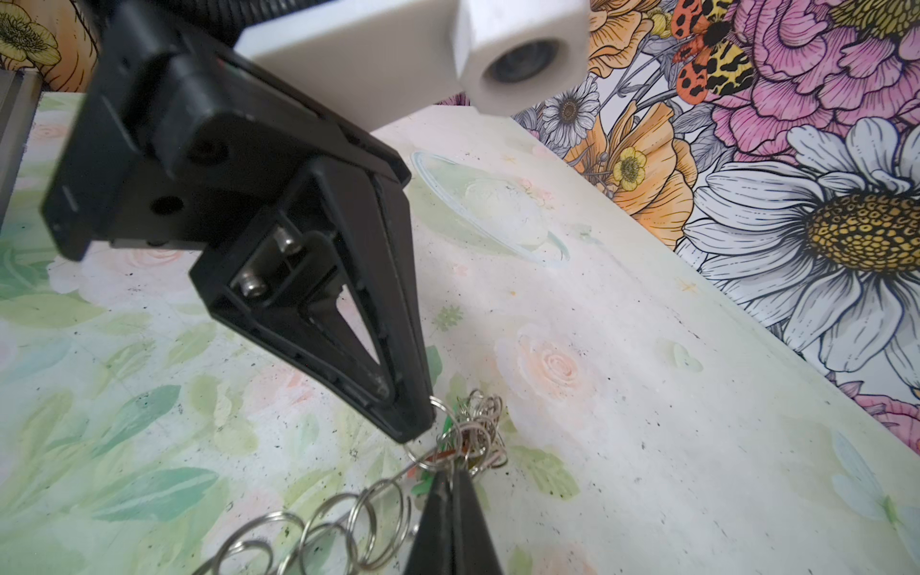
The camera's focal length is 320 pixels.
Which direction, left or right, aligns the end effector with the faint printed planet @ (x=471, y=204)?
right

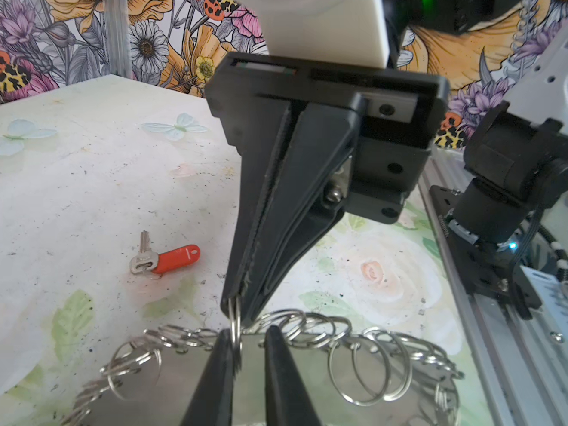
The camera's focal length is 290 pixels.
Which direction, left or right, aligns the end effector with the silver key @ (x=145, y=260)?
left

